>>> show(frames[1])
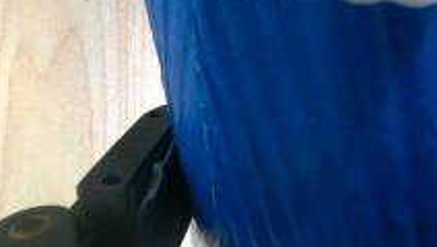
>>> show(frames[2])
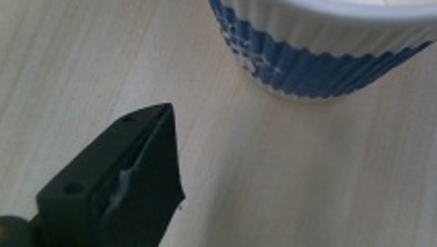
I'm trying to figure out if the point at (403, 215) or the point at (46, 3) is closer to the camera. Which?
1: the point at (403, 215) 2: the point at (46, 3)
1: the point at (403, 215)
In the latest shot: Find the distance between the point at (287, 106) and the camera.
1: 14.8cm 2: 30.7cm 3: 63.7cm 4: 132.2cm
1: 14.8cm
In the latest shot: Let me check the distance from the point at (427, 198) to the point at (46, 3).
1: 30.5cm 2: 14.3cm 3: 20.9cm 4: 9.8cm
2: 14.3cm
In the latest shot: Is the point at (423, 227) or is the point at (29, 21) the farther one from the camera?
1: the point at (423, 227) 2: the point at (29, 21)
2: the point at (29, 21)
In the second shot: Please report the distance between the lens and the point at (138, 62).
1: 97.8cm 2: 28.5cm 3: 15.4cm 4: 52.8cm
3: 15.4cm
